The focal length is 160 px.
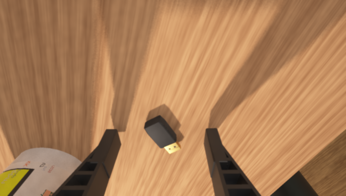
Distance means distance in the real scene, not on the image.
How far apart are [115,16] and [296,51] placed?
0.12 m

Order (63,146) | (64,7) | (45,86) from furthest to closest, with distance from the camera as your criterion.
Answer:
(63,146)
(45,86)
(64,7)

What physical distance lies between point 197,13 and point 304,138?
0.15 meters

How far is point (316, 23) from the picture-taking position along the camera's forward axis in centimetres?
9.8

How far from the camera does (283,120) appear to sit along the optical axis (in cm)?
13.6

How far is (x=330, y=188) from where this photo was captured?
423 millimetres

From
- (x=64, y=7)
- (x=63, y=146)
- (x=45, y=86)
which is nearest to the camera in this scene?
(x=64, y=7)

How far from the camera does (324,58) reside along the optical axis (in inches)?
4.31

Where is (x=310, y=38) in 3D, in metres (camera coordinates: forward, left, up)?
(0.103, -0.089, 0.038)

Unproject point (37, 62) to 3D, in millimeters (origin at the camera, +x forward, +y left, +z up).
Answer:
(107, 92, 24)

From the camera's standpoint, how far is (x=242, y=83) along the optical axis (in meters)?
0.12

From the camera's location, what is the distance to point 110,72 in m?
0.11

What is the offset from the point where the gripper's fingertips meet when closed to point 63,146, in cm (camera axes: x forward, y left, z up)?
(1.5, 9.3, -1.3)

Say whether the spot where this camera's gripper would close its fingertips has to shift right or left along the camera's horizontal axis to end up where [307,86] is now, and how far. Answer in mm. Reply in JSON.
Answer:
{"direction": "right", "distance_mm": 111}

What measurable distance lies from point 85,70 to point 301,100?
6.51 inches

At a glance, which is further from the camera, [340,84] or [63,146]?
[63,146]

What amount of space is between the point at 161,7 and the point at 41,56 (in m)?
0.09

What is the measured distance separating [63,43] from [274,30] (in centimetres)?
13.4

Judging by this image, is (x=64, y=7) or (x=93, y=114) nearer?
(x=64, y=7)

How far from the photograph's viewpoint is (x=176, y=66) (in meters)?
0.11

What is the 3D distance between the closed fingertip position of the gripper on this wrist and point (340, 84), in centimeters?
14.3

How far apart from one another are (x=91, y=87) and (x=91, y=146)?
0.06 m

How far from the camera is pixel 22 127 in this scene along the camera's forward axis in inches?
5.32

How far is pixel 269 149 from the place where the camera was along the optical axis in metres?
0.15

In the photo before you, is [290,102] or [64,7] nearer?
[64,7]

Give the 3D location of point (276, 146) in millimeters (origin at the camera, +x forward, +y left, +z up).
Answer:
(153, -100, -47)
